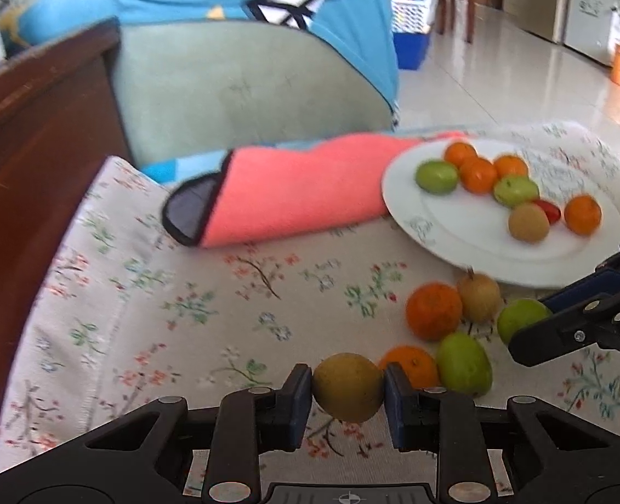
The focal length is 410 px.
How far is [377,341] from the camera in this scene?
0.224 metres

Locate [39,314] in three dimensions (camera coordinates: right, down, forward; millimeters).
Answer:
(-175, 37, 219)

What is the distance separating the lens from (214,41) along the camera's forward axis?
38.5 centimetres

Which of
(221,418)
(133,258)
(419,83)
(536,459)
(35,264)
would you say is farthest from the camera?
(419,83)

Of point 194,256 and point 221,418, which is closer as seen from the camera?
point 221,418

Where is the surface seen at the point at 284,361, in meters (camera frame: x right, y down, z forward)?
(-0.015, 0.060, 0.220)

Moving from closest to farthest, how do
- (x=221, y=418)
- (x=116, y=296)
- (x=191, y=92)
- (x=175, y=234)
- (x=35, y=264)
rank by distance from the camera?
(x=221, y=418), (x=35, y=264), (x=116, y=296), (x=175, y=234), (x=191, y=92)

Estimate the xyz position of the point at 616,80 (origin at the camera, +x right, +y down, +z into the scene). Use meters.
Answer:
(1.730, -1.037, 1.718)

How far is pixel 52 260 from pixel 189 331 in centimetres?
12.6

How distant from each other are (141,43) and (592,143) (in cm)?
53.9

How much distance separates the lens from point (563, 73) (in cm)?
179.6

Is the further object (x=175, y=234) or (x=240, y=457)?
(x=175, y=234)

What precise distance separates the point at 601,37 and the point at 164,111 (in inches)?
111.21

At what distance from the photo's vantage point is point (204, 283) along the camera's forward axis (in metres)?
0.277

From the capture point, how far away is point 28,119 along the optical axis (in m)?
0.235

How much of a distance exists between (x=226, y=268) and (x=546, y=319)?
209 millimetres

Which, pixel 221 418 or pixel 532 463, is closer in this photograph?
pixel 532 463

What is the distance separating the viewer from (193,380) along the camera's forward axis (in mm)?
216

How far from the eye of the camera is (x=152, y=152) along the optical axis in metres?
0.457

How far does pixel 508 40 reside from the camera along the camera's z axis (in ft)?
7.823

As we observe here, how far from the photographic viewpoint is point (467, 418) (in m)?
0.083

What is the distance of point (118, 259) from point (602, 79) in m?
2.564

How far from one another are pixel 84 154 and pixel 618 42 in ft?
9.454
